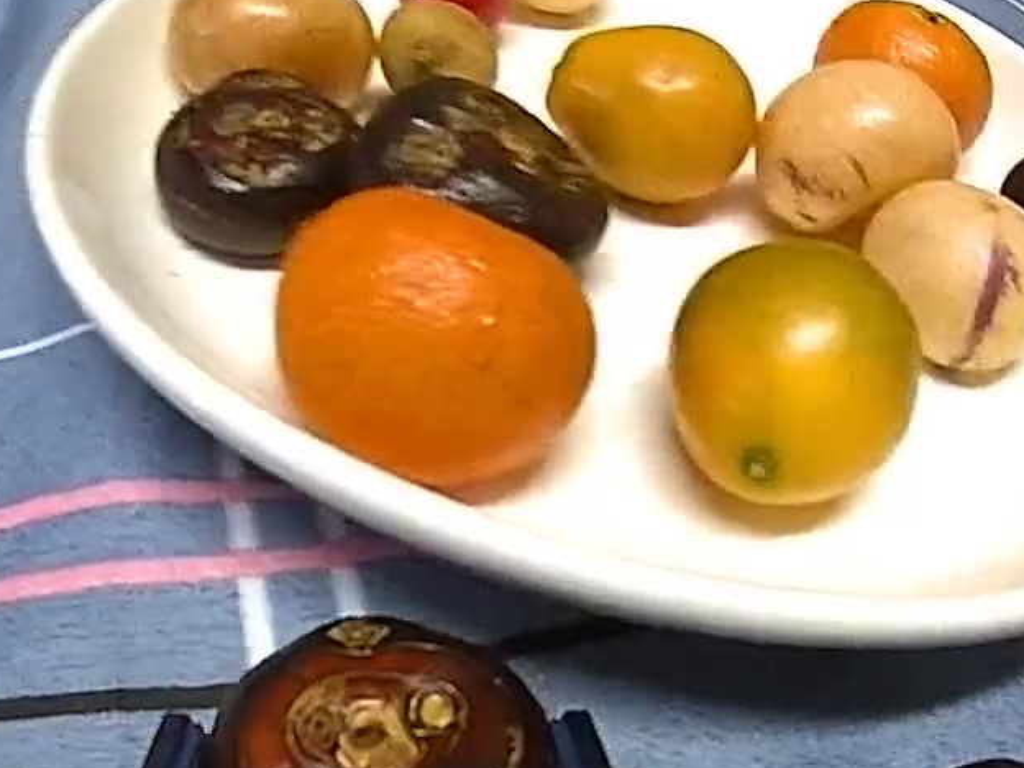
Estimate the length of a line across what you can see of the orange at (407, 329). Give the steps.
Actual size ≈ 4.3 cm
Edges: (283, 269), (575, 411)
Size in the image = √((575 - 283)² + (411 - 269)²) = 325 px
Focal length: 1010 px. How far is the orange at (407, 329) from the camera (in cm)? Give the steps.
Depth = focal length × actual size / size in the image = 1010 × 4.3 / 325 = 13.4 cm
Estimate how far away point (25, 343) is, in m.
0.174
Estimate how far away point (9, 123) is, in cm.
22.2
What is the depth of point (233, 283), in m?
0.177
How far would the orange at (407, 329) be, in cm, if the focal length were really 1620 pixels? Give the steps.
Depth = focal length × actual size / size in the image = 1620 × 4.3 / 325 = 21.4 cm
